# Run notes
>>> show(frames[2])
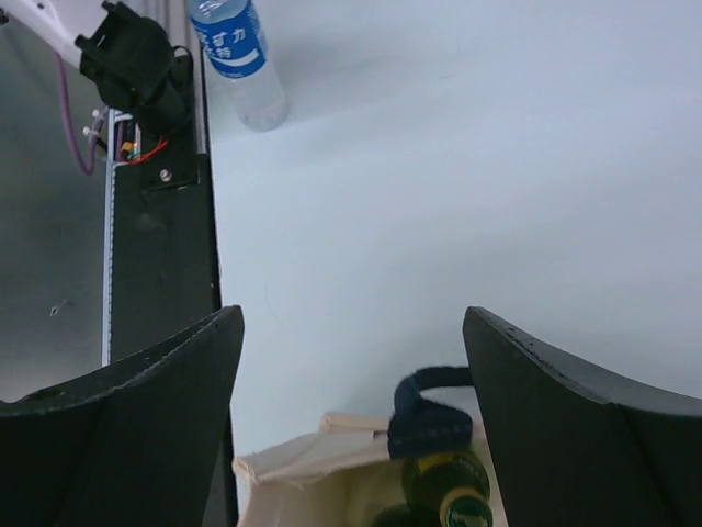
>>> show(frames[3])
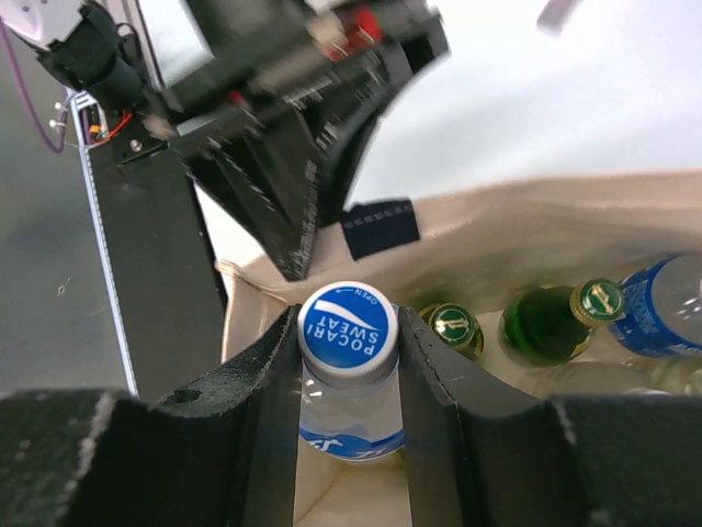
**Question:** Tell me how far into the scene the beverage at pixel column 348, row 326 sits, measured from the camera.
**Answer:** roughly 12.7 cm

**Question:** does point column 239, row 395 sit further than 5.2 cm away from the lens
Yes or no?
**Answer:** yes

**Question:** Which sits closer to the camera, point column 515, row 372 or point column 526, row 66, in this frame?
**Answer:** point column 515, row 372

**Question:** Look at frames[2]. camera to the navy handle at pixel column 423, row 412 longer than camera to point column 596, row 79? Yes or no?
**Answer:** no

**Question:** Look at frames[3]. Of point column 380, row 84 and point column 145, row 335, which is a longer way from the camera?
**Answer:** point column 145, row 335

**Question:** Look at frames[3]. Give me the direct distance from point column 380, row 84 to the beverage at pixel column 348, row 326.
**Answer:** roughly 8.6 cm

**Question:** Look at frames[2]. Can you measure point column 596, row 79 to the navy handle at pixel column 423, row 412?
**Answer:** roughly 52.5 cm

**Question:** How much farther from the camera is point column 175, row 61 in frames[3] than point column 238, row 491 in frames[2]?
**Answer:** 17.1 cm

